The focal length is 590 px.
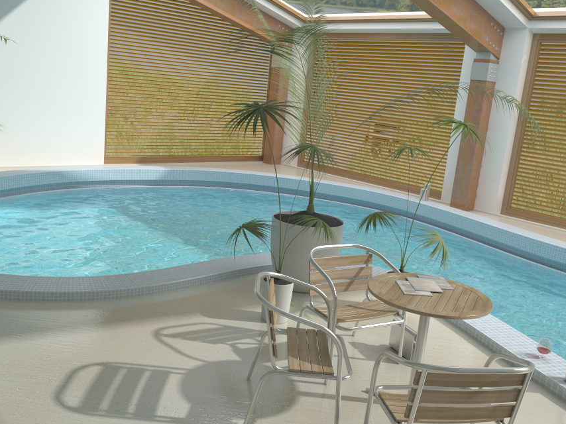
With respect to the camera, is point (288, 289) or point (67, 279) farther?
point (67, 279)

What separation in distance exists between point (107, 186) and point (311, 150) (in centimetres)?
719

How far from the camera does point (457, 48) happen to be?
1087cm

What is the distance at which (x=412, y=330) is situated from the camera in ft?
13.5

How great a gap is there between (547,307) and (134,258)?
458 centimetres

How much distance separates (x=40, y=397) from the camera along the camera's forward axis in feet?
10.5

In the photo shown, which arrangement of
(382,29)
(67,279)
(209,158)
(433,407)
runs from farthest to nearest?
(209,158) > (382,29) > (67,279) > (433,407)

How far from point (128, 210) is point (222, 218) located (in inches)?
55.9

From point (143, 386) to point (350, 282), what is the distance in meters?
1.59

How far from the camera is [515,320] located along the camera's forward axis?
232 inches

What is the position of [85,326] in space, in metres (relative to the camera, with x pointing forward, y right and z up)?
(4.15, -1.41, -0.81)

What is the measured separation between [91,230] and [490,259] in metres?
5.38

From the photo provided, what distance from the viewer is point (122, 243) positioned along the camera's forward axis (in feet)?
23.4

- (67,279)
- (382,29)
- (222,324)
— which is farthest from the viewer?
(382,29)

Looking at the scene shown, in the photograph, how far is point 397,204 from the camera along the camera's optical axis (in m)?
10.5

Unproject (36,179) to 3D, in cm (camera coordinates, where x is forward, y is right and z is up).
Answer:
(934, -395, 52)

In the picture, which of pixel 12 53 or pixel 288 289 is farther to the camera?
pixel 12 53

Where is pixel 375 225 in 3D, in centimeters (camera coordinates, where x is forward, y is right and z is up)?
(487, 76, -11)

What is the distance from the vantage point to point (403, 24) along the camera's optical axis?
36.4 feet

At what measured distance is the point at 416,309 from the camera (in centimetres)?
309

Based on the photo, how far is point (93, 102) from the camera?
10700 mm

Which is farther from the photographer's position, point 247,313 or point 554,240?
point 554,240

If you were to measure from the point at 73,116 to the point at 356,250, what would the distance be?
586 cm
